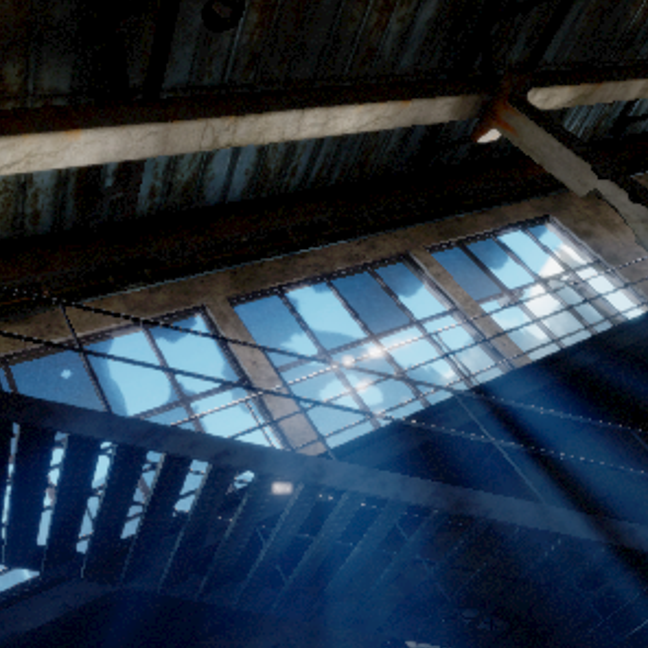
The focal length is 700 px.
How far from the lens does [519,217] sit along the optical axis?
14295mm

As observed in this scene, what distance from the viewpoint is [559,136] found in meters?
10.1

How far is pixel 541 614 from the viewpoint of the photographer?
28.6 feet

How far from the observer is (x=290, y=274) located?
10910mm

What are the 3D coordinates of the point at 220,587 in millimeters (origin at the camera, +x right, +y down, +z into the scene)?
(-600, 1393, 4171)

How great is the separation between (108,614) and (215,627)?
1750 mm

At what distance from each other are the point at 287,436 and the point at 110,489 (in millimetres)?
5741

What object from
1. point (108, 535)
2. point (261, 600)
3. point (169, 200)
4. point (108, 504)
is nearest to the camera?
point (108, 504)

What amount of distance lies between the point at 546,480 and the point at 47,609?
23.1ft

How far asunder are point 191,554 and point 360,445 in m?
2.41

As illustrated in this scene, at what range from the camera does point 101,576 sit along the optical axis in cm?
397

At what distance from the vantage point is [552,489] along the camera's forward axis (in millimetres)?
9924

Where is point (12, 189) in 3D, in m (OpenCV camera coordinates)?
(-4.17, -1.78, 8.79)

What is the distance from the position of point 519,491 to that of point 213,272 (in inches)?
194

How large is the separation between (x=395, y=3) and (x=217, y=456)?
9215 millimetres

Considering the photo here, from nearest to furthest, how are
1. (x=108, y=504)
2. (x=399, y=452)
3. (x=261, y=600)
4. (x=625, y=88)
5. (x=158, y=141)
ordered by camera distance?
(x=108, y=504)
(x=261, y=600)
(x=399, y=452)
(x=158, y=141)
(x=625, y=88)

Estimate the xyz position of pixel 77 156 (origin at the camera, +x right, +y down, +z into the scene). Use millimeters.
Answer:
(-2568, -1736, 6862)

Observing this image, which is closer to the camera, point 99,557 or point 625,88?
point 99,557

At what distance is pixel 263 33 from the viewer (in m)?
9.29

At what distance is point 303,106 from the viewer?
8.38 metres

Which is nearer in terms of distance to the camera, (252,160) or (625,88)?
(252,160)

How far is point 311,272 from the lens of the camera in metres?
11.1

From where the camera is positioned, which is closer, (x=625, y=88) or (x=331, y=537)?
(x=331, y=537)
